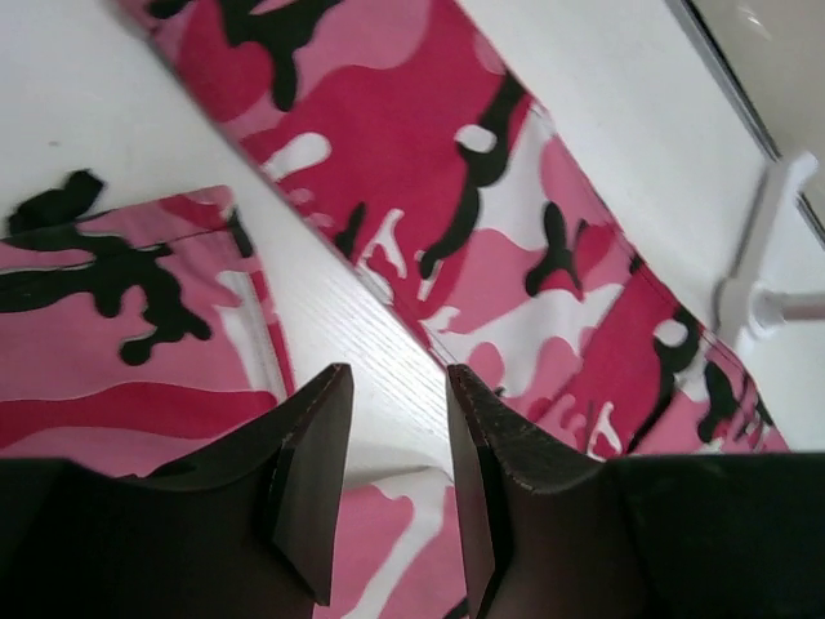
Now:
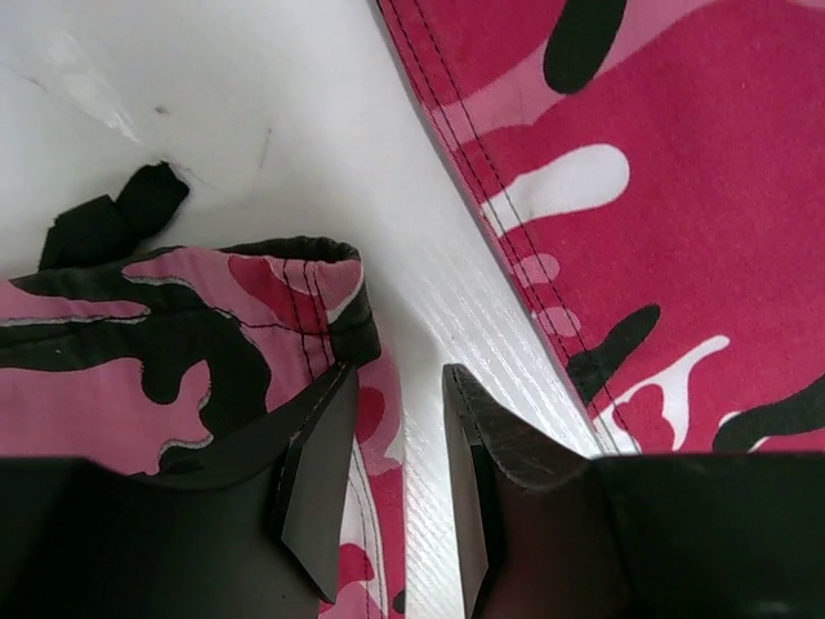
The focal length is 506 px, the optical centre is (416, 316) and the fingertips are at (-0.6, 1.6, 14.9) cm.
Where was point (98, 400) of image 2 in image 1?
[63, 324]
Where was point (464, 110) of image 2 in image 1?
[238, 123]
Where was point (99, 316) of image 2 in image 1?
[57, 266]
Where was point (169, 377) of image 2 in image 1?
[113, 299]
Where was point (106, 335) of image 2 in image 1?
[61, 280]
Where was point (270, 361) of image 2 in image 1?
[179, 275]
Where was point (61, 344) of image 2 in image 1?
[30, 289]
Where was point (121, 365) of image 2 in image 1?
[76, 298]
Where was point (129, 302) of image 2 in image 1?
[79, 251]
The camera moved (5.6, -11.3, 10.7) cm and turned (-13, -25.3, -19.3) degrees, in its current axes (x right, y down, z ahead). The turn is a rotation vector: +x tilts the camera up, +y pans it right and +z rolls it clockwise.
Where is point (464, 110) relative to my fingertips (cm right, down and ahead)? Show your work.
In image 1: (238, 123)
Lens distortion: small
Without the rotation = (238, 123) rotated by (13, 25.3, 19.3) degrees = (559, -31)
Disparity in y = -31 - 110 = -141 px
Pixels from centre = -31 - 316 = -347 px
Depth = (focal length · move down - pixels from centre · move ahead) / disparity = (506 · (-11.3) - (-347) · 10.7) / (-141) = (-5717.8 - (-3712.9)) / (-141) = -2004.9 / (-141) = 14.2 cm
Right of the camera = (x - centre x) · depth / focal length = (464 - 416) · 14.2 / 506 = 1.3 cm
Down from the camera = (y - centre y) · depth / focal length = (110 - 316) · 14.2 / 506 = -5.8 cm
From the fingertips = (right, down, depth) - fingertips = (1.3, -5.8, 14.2) - (-0.6, 1.6, 14.9) = (1.9, -7.4, -0.7) cm
Is that point where the fingertips would close? no
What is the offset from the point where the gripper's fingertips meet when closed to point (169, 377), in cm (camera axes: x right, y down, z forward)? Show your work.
In image 1: (113, 299)
Lens distortion: small
Without the rotation = (113, 299) rotated by (13, 25.3, 19.3) degrees = (394, 136)
Disparity in y = 136 - 377 = -241 px
Pixels from centre = 136 - 316 = -180 px
Depth = (focal length · move down - pixels from centre · move ahead) / disparity = (506 · (-11.3) - (-180) · 10.7) / (-241) = (-5717.8 - (-1926)) / (-241) = -3791.8 / (-241) = 15.7 cm
Right of the camera = (x - centre x) · depth / focal length = (169 - 416) · 15.7 / 506 = -7.7 cm
Down from the camera = (y - centre y) · depth / focal length = (377 - 316) · 15.7 / 506 = 1.9 cm
From the fingertips = (right, down, depth) - fingertips = (-7.7, 1.9, 15.7) - (-0.6, 1.6, 14.9) = (-7.1, 0.3, 0.8) cm
Is that point where the fingertips would close? no
